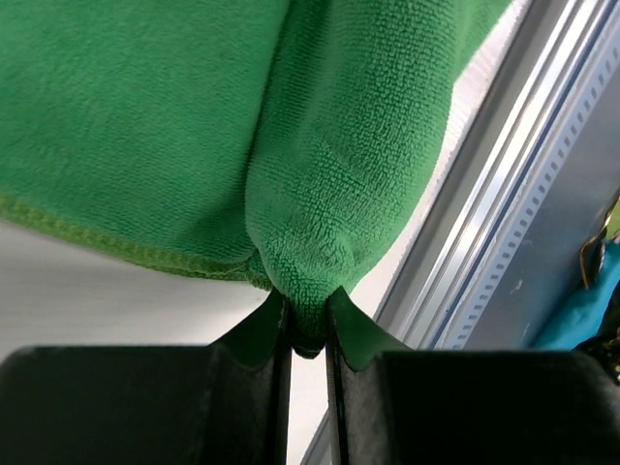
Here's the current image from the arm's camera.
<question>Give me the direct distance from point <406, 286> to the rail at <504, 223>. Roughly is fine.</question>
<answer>The direct distance between point <406, 286> and the rail at <504, 223> works out to 11 cm.</answer>
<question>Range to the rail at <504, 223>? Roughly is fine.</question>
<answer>In camera coordinates, the rail at <504, 223> has a depth of 31 cm.</answer>
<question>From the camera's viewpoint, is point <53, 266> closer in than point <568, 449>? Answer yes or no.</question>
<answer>No.</answer>
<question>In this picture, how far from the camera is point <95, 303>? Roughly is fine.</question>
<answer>From the lens, point <95, 303> is about 13 cm away.</answer>
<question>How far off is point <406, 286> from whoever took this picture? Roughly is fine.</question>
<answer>Relative to the camera, point <406, 286> sits at a depth of 27 cm.</answer>
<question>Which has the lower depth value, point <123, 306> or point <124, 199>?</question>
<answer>Comparing how far point <123, 306> and point <124, 199> are from the camera, the nearer is point <124, 199>.</answer>
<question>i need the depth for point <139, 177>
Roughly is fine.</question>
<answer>Measured from the camera, point <139, 177> is 11 cm away.</answer>
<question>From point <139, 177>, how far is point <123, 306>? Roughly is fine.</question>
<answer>Measured point to point, point <139, 177> and point <123, 306> are 5 cm apart.</answer>
